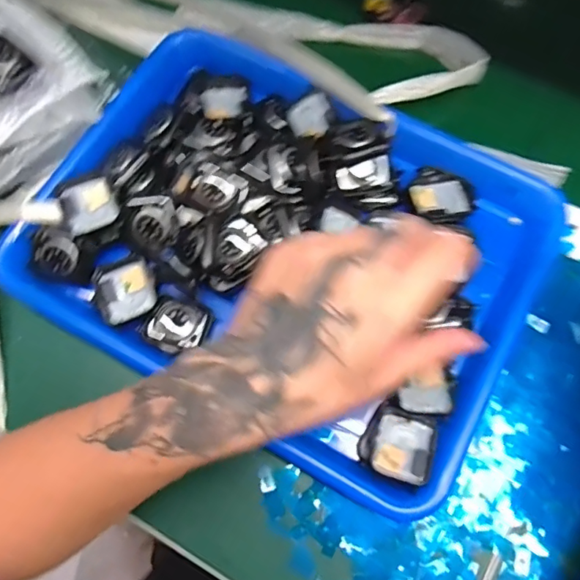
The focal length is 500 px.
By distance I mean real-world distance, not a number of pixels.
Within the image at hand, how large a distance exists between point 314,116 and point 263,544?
0.299 metres

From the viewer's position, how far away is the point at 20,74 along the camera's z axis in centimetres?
34.1

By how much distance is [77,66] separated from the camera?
359mm

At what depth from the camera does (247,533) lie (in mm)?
310

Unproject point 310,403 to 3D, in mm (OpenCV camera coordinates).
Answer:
(10, 52, 230)

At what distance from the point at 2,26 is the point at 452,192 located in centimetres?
33.6

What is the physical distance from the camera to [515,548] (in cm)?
30.3

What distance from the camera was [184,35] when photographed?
1.296ft

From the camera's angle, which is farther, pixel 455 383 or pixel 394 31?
pixel 394 31

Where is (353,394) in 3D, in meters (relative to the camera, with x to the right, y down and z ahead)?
(0.030, 0.050, 0.239)

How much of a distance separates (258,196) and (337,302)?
157 mm

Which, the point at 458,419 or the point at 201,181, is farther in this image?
the point at 201,181

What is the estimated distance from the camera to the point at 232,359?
237 millimetres

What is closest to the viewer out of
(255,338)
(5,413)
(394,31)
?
(255,338)

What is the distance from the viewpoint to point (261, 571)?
0.303 metres

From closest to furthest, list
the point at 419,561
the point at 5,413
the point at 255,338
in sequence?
the point at 255,338 < the point at 419,561 < the point at 5,413

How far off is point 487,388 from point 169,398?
0.193 m

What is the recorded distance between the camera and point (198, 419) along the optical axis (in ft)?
0.772

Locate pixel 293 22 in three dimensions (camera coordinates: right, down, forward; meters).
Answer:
(0.003, -0.232, 0.439)

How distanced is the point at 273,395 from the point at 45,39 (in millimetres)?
308

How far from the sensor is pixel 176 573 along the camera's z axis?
513mm

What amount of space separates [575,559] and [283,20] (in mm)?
457
